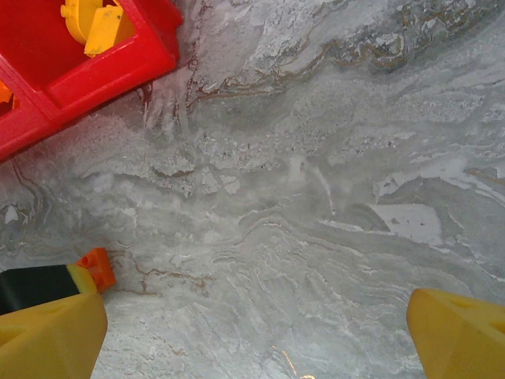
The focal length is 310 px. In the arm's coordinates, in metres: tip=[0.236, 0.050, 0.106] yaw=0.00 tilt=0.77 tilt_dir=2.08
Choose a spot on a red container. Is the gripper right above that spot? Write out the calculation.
Red container: at (58, 83)
Going straight down, the gripper lands at: (325, 281)
Error right in the picture ≈ -0.177 m
Error up in the picture ≈ 0.145 m
Picture right, in the arm's axes = (cos(yaw), sin(yaw)) = (cos(0.00), sin(0.00)) = (1.000, 0.000)
Picture up, in the arm's axes = (-sin(yaw), cos(yaw)) = (0.000, 1.000)
Move = error right × picture right + error up × picture up = -0.177 × (1.000, 0.000) + 0.145 × (0.000, 1.000) = (-0.177, 0.145) m
New position = tip + move = (0.236, 0.050) + (-0.177, 0.145) = (0.059, 0.195) m
Length of the move = √((-0.177)² + 0.145²) = 0.229 m
Lined up (within 0.02 m)? 0.229 ≥ 0.02, so no
